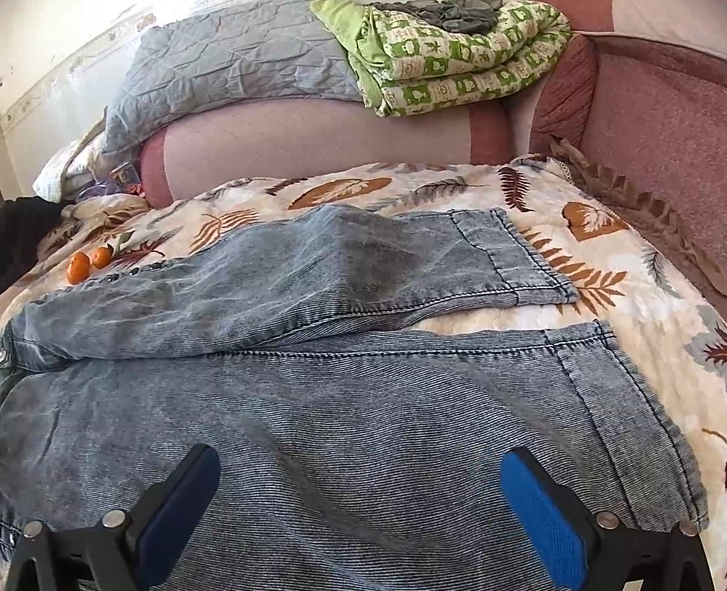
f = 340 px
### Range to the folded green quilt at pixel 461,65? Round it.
18 inches.

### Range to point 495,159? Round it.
25 inches.

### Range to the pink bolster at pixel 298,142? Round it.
23 inches.

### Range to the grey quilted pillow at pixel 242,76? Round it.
21 inches.

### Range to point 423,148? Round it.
24 inches.

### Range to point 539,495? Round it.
3 inches.

